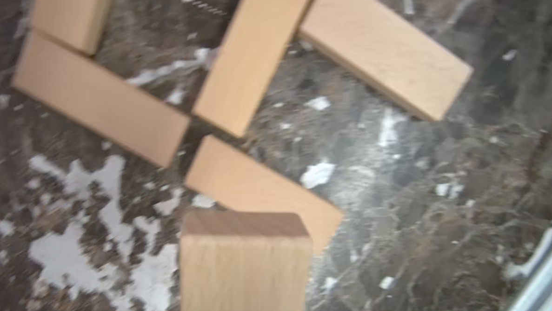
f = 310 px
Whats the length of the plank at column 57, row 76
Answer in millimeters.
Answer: 90 millimeters
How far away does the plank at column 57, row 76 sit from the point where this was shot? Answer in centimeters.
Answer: 16 centimeters
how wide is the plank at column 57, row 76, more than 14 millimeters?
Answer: yep
